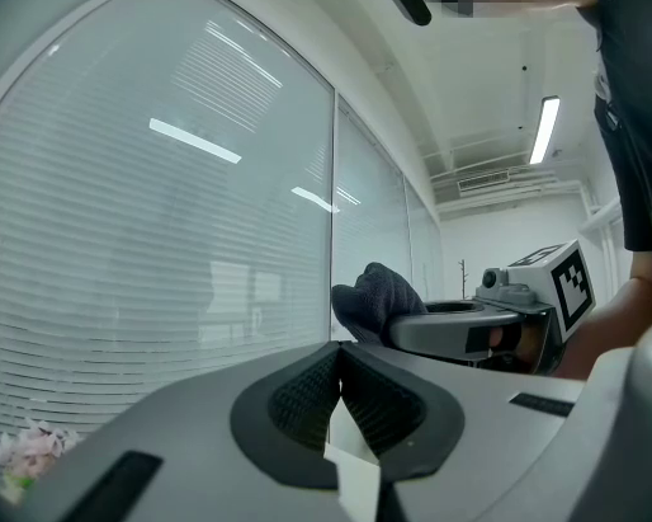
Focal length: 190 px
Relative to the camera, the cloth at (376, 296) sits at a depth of 5 in.
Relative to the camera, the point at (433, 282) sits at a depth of 83 in.
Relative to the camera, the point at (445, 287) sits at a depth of 108 in.
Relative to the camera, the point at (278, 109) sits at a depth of 23 in.
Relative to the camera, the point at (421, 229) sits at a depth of 75 in.
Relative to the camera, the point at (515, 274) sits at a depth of 5 in.
